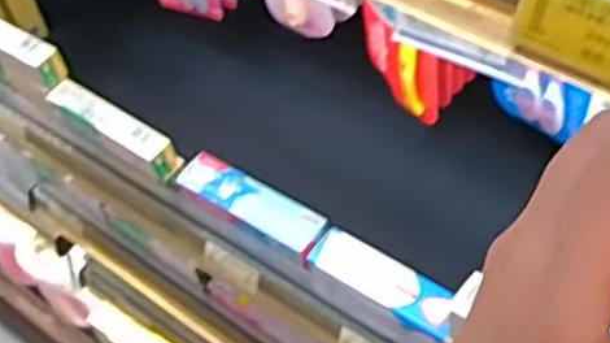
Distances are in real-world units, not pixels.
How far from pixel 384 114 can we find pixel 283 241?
297 millimetres

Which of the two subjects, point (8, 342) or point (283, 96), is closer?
point (283, 96)

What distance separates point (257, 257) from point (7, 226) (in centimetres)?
81.5

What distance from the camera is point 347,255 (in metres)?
0.730

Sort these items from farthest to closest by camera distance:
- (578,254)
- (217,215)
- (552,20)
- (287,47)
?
(287,47) > (217,215) > (552,20) > (578,254)

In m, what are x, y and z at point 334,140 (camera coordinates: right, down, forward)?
(0.035, -0.037, 1.001)

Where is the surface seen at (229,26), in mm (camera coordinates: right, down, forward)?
(-86, -163, 939)

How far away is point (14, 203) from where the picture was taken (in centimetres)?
135.0

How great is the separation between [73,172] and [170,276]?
0.548ft

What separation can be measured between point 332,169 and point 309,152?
3.5cm

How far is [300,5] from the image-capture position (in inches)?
30.02

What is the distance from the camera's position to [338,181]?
1015 mm

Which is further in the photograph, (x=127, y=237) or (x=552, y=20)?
(x=127, y=237)

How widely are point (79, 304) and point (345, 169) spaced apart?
2.002ft

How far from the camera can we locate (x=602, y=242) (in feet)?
0.657

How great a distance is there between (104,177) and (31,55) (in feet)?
0.536

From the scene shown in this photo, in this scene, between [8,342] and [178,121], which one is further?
[8,342]

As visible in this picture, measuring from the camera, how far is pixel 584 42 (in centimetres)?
32.3

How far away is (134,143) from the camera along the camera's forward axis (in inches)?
31.33

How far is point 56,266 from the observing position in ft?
4.473

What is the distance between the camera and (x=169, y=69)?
0.967 metres

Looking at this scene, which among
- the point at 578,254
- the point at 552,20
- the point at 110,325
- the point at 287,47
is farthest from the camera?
the point at 110,325

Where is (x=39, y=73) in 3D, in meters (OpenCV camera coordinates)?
(-0.265, -0.098, 0.833)
